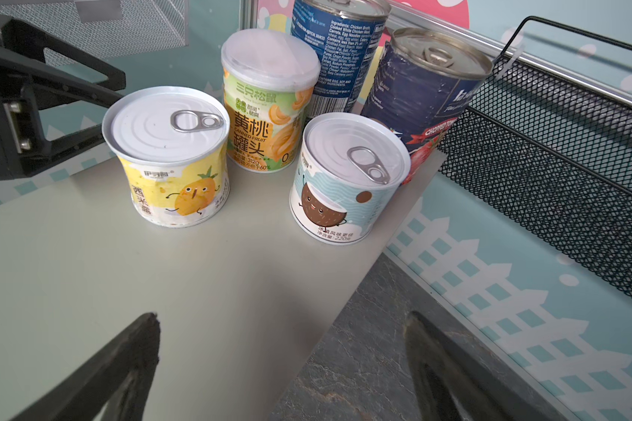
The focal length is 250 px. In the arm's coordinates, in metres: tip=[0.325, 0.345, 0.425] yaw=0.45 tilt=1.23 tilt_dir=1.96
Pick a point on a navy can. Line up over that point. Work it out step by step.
Navy can: at (340, 13)
Going straight down, the gripper lands at: (259, 366)
Gap right in the image ≈ 0.041 m
Gap up in the image ≈ 0.197 m
Image right, in the arm's axes = (cos(yaw), sin(yaw)) = (cos(0.45), sin(0.45)) = (0.900, 0.435)
Image up, in the arm's axes = (-sin(yaw), cos(yaw)) = (-0.435, 0.900)
Move = gap right × image right + gap up × image up = 0.041 × (0.900, 0.435) + 0.197 × (-0.435, 0.900) = (-0.049, 0.195) m
New position = tip + move = (0.325, 0.345) + (-0.049, 0.195) = (0.276, 0.540) m
Length of the move = √((-0.049)² + 0.195²) = 0.201 m
Lined up before the move (within 0.02 m)? 0.201 ≥ 0.02, so no
